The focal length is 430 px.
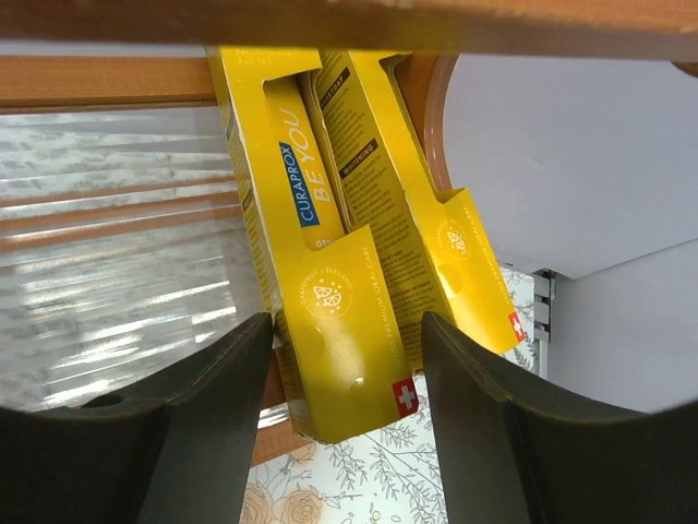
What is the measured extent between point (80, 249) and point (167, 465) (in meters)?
0.264

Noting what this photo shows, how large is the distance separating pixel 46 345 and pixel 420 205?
246 mm

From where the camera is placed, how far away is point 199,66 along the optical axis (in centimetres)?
17.4

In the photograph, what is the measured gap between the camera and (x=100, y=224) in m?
0.289

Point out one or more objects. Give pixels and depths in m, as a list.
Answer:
- yellow toothpaste [328, 317]: 0.128 m

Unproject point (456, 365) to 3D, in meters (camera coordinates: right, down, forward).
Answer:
(0.025, 0.023, 0.101)

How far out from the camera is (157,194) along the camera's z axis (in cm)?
30.9

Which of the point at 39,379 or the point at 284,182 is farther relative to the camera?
the point at 39,379

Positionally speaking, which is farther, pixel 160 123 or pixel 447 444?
pixel 160 123

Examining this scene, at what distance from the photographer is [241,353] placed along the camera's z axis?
0.109 meters

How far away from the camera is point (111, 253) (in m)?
0.287

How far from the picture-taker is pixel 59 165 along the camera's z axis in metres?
0.289

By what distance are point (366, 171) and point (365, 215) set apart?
0.016 m

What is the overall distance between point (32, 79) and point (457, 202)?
6.17 inches

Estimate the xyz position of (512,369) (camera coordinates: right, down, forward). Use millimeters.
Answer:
(36, 22, 94)

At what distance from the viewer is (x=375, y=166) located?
15.5 centimetres

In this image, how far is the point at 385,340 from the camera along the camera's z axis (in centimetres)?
13.2

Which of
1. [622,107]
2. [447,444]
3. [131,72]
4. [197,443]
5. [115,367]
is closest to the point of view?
[197,443]
